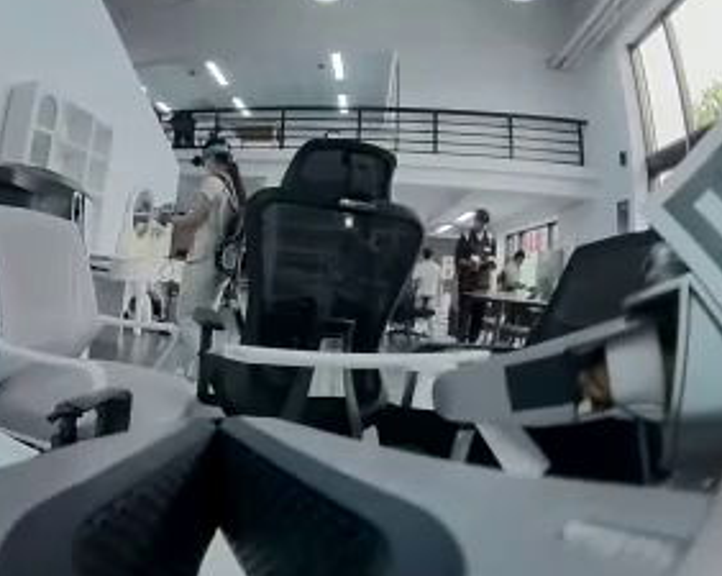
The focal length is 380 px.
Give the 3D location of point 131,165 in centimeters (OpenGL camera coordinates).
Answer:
(-215.1, 117.5, -312.5)

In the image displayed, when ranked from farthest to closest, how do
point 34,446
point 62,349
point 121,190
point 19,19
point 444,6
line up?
point 444,6 → point 121,190 → point 19,19 → point 62,349 → point 34,446

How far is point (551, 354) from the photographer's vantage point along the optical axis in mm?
159

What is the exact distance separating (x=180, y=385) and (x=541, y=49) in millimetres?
6491

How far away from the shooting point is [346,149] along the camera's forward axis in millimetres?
933

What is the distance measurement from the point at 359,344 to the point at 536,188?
4.956m

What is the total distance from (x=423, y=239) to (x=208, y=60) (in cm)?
567.0

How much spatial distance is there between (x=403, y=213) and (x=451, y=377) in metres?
0.875

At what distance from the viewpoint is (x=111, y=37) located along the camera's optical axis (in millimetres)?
2503

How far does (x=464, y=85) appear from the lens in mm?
5313

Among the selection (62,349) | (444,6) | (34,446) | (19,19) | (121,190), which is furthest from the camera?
(444,6)

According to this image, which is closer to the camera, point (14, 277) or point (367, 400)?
point (14, 277)

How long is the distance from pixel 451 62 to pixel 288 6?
259.0 cm

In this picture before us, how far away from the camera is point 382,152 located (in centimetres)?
97.5

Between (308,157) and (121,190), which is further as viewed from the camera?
(121,190)

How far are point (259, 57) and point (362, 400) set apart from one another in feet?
18.629

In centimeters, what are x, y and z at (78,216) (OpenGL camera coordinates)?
(-98.0, 23.4, -109.3)

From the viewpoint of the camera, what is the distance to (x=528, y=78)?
5.289 metres

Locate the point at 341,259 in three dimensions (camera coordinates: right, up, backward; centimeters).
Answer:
(-4.7, 7.0, -100.6)

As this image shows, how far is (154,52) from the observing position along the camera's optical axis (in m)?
4.845

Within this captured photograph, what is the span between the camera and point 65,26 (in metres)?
1.875

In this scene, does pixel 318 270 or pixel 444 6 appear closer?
pixel 318 270

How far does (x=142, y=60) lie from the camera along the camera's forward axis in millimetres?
4830
